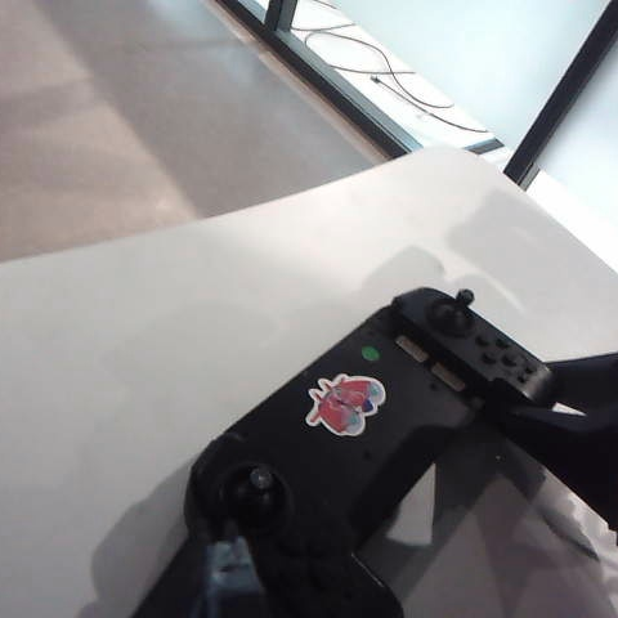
Query: Left/right offset of the red-and-white cartoon sticker with respect to the end effector (inches)?
Result: right by 1.8
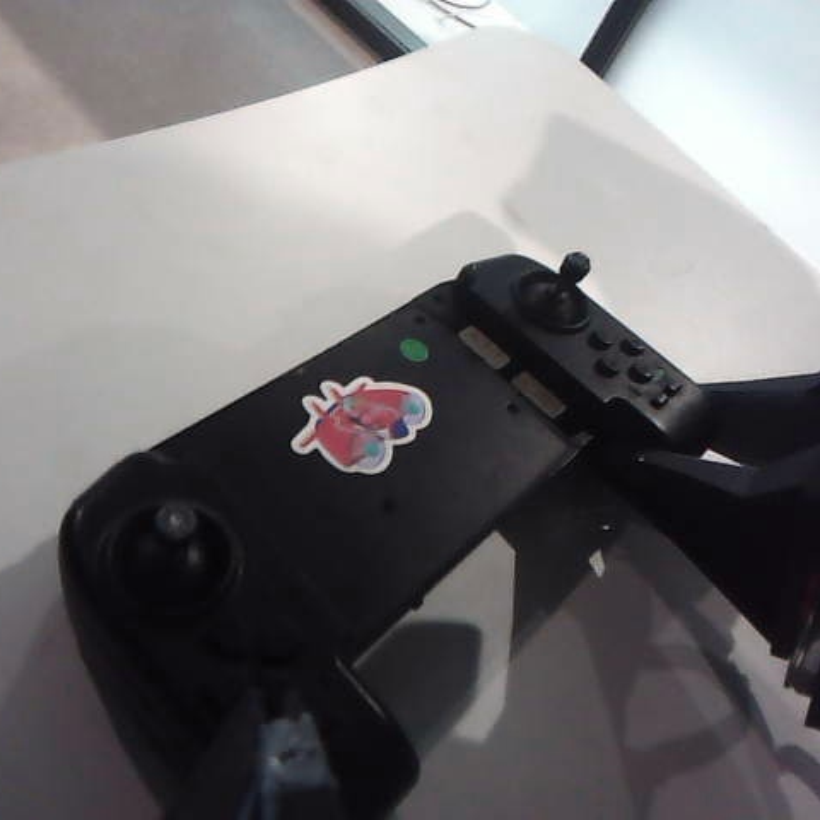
Query: Left/right offset of the red-and-white cartoon sticker with respect to the end effector (inches)?
Result: right by 0.5
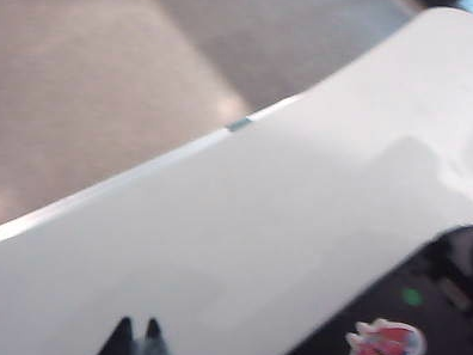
Query: Left/right offset of the red-and-white cartoon sticker with respect to the end effector (inches)?
Result: right by 4.6
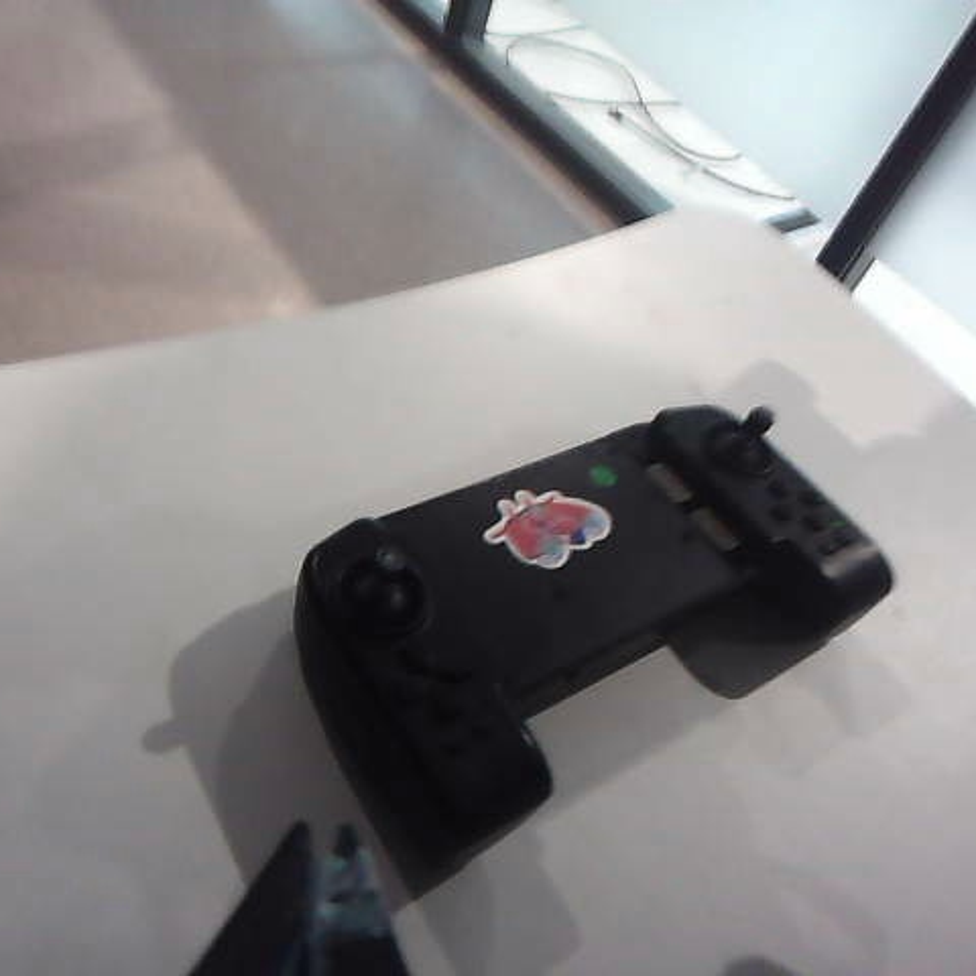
Query: Left/right offset of the red-and-white cartoon sticker with respect to the end effector (inches)?
Result: right by 2.3
